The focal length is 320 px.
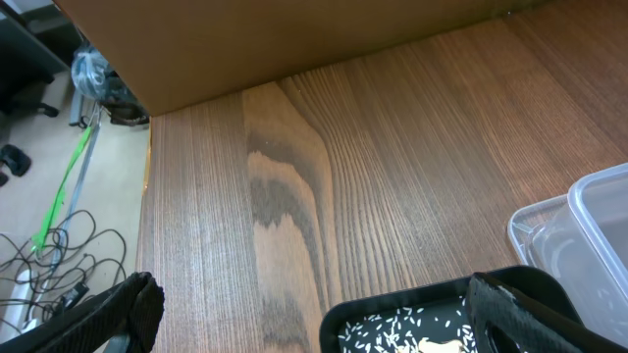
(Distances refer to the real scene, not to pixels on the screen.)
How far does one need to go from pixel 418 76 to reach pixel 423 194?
6.60 inches

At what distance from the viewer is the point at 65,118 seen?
1.76 m

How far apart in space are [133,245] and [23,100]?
1.45 m

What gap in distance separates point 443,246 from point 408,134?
0.442 ft

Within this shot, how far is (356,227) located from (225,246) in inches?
5.70

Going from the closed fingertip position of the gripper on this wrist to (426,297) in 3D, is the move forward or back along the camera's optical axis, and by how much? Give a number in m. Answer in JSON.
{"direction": "forward", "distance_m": 0.176}

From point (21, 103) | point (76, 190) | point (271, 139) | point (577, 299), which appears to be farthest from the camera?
point (21, 103)

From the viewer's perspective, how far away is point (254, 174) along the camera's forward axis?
387 millimetres

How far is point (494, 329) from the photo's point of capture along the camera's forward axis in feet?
0.27

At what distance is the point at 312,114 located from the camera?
1.360 ft

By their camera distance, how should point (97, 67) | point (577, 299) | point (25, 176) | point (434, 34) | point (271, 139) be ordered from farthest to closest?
1. point (25, 176)
2. point (97, 67)
3. point (434, 34)
4. point (271, 139)
5. point (577, 299)

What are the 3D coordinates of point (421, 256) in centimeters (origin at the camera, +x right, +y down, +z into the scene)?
(10.1, 7.6, 30.3)

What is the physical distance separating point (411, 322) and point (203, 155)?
312mm

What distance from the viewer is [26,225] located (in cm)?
144.6

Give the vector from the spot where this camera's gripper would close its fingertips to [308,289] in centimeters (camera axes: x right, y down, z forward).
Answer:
(-0.5, 7.6, 21.4)

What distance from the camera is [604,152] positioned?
1.035ft

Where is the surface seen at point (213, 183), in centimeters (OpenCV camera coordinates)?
(-12.5, 0.8, 39.3)

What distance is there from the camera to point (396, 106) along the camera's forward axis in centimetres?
39.4

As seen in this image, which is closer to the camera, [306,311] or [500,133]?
[306,311]

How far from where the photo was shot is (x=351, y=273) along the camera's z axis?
30.9 cm

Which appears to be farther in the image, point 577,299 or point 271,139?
point 271,139

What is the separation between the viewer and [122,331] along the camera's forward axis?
0.261ft

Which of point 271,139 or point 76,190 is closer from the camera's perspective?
point 271,139

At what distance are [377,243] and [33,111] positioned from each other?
7.713ft

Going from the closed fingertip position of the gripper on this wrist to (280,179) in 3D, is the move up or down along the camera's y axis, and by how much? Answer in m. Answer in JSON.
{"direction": "up", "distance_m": 0.030}

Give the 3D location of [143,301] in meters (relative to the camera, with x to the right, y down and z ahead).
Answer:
(-0.047, 0.034, 0.086)

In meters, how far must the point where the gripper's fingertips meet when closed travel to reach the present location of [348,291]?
0.22
